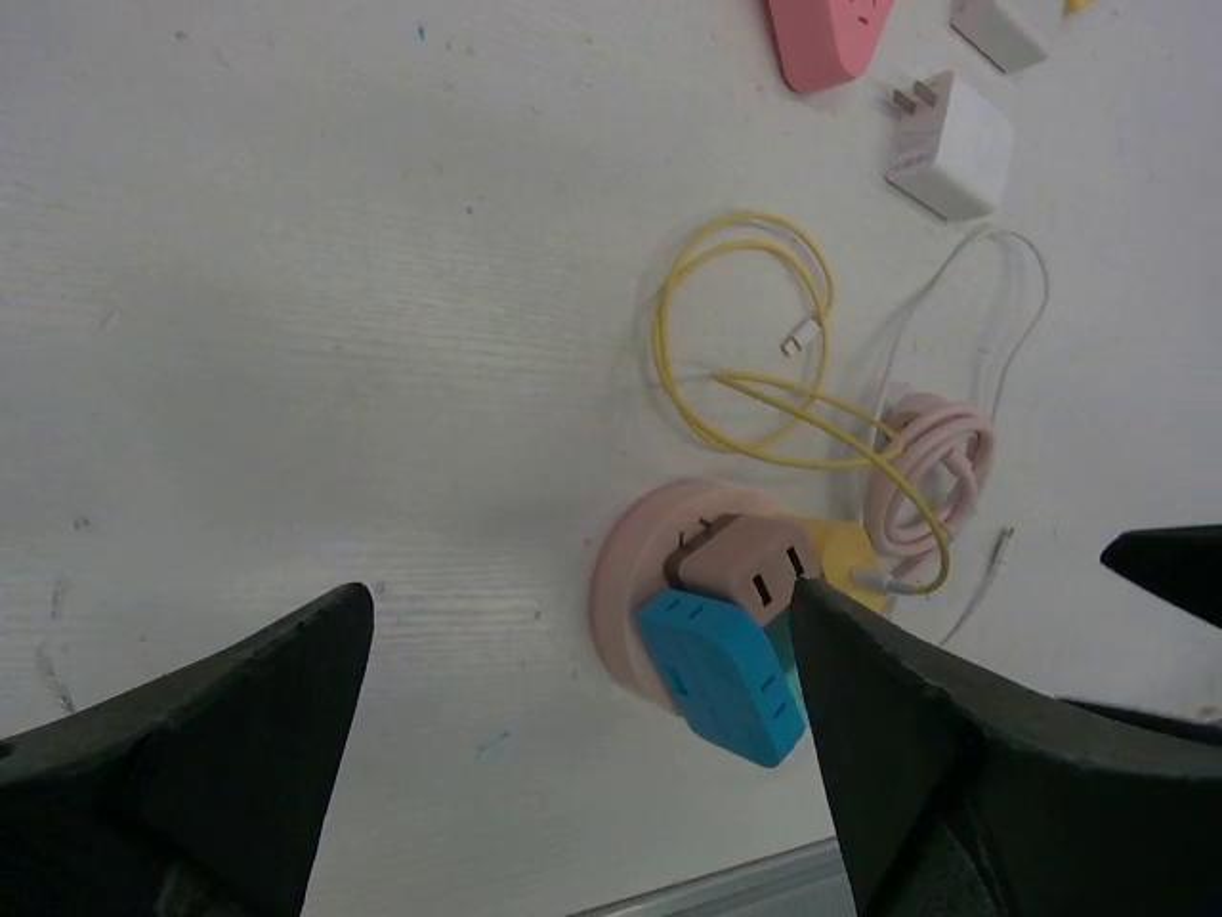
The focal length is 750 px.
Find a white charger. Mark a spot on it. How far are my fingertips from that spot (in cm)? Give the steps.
Where the fingertips would meet: at (582, 587), depth ≈ 14.8 cm
White charger: at (955, 142), depth ≈ 36.8 cm
Forward = object depth - fingertip depth = 36.8 - 14.8 = 22.0 cm
Right of the fingertips ≈ 17.4 cm
Down from the fingertips ≈ -18.5 cm
Distance = √(forward² + right² + down²) = √(22.0² + 17.4² + (-18.5)²) = 33.6 cm
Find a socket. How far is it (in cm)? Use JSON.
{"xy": [640, 574], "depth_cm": 29.3}
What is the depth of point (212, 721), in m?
0.087
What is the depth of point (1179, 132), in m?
0.538
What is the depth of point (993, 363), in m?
0.443
